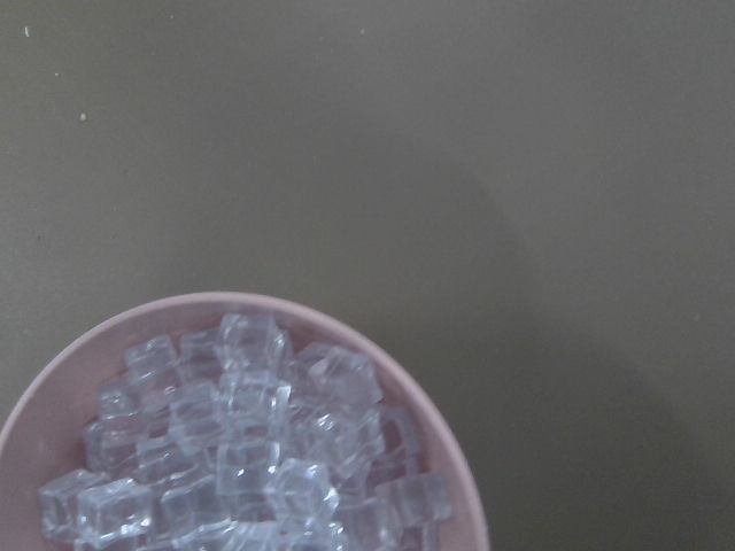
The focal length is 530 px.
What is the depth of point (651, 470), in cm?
27.3
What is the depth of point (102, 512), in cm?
23.4
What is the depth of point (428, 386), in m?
0.290
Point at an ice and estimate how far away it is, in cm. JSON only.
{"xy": [113, 513], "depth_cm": 23.5}
